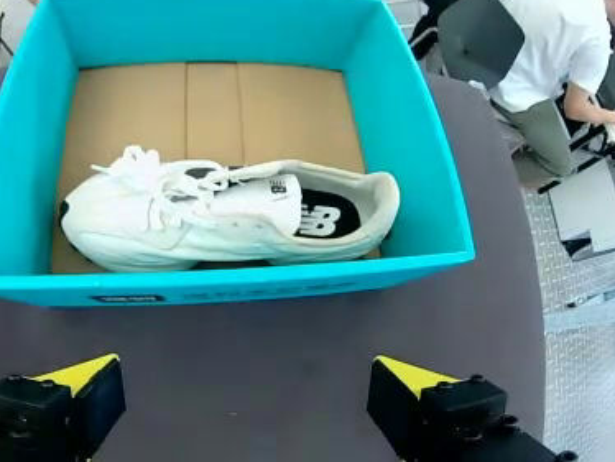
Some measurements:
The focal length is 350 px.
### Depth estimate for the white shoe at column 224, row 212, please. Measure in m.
0.24

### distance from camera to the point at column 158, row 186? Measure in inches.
10

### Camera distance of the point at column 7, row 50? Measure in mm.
959

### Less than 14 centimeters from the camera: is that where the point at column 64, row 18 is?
No.

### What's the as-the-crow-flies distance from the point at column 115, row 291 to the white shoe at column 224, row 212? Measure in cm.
9

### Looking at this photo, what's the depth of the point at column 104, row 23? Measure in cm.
28

